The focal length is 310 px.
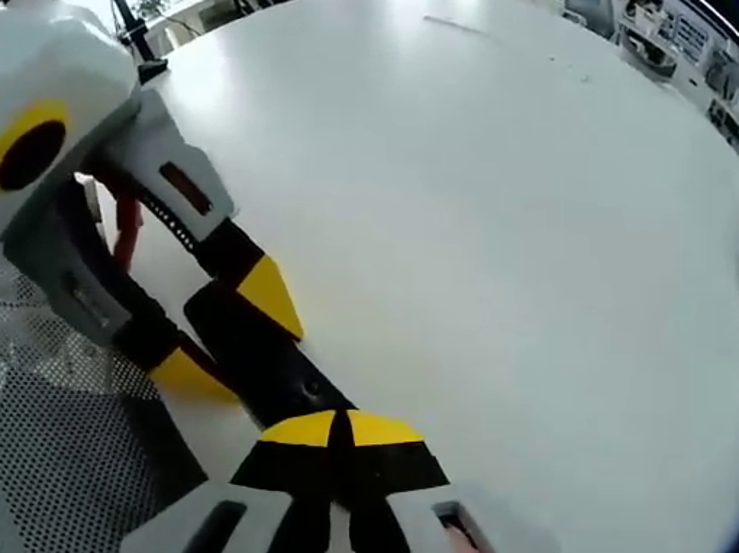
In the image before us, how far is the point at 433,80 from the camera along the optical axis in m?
0.271

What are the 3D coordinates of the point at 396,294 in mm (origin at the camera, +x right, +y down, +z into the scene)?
(15, 10, 167)

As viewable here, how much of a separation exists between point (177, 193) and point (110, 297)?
51mm

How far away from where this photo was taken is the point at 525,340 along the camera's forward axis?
15.1cm

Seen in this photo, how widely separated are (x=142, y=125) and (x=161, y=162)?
0.059ft

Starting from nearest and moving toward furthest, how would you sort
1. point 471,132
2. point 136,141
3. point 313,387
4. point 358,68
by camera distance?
point 136,141 < point 313,387 < point 471,132 < point 358,68

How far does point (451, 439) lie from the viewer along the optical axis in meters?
0.131

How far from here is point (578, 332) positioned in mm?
150

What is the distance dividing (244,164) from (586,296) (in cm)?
27.1

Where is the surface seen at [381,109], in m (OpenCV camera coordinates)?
(0.014, -0.151, 0.247)

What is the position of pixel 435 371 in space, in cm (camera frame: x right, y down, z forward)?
(3.4, 4.8, 14.7)

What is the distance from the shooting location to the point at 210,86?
12.40 inches

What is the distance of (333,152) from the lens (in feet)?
0.729

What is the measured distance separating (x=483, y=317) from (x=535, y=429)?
6.9 cm

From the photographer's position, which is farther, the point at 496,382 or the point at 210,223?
the point at 496,382

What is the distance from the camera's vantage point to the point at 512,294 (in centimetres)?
16.3

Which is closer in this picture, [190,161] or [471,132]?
[190,161]

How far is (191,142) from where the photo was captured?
0.252 metres

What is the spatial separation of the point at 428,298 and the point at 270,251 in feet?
0.328

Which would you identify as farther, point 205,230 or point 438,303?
point 438,303

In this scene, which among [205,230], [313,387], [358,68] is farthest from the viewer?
[358,68]

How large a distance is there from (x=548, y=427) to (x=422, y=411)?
7.2 centimetres

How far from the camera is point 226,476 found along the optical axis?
120 millimetres
